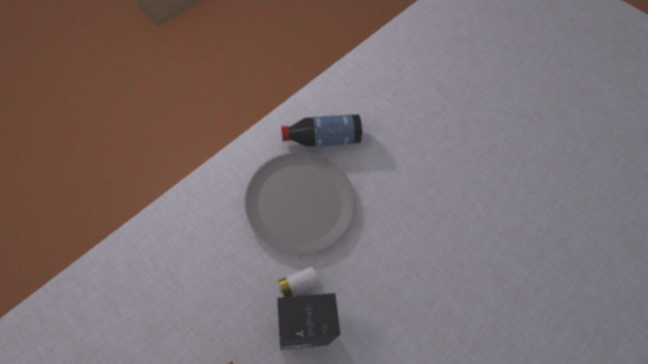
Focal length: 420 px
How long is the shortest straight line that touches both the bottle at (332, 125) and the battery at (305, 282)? 23.0 cm
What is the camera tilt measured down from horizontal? 64°
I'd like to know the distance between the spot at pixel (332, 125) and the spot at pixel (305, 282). 28.9 cm
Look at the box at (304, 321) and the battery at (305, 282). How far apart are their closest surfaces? 2.2 cm
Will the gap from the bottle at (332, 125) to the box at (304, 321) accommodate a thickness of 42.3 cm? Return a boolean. false
